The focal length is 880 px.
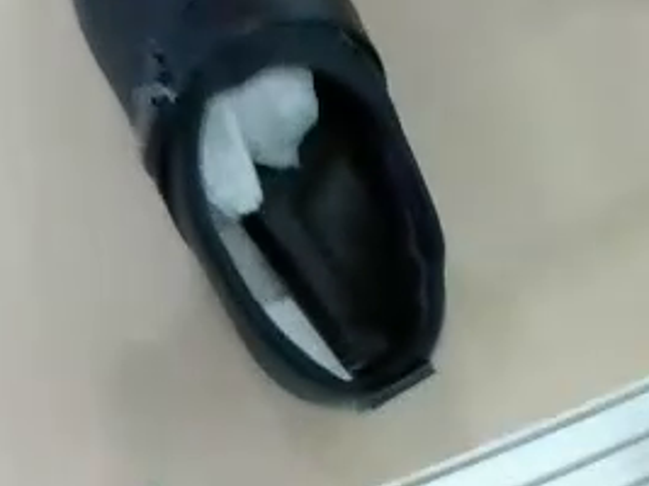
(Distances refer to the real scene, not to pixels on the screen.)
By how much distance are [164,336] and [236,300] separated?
0.082 meters

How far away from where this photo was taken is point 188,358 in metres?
0.347

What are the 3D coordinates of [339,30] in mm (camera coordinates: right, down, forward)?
(4, -63, 258)

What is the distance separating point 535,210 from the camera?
0.364m

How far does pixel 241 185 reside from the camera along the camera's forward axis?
0.282m

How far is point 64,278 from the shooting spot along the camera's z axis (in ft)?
1.109

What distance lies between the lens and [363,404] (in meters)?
0.299

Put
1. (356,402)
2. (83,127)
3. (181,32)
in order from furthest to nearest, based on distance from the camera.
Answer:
(83,127), (356,402), (181,32)

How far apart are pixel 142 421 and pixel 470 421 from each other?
0.137 m

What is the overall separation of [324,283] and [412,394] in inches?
3.50

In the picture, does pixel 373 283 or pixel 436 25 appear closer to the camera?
pixel 373 283

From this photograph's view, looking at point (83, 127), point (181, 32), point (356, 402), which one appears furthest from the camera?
point (83, 127)

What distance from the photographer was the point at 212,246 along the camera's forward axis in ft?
0.883

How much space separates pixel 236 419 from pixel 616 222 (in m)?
0.182

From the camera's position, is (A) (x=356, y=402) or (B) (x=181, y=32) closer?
(B) (x=181, y=32)

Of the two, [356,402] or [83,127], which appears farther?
[83,127]

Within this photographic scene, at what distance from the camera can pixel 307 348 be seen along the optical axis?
0.304m

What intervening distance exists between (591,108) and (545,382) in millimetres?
121

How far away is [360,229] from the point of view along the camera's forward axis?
0.965 ft

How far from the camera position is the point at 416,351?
295 mm

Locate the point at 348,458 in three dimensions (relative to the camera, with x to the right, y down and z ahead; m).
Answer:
(0.009, 0.089, 0.360)

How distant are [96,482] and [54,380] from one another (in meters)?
0.045

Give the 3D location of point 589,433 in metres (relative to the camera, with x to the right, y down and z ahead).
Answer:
(0.162, 0.119, 0.520)
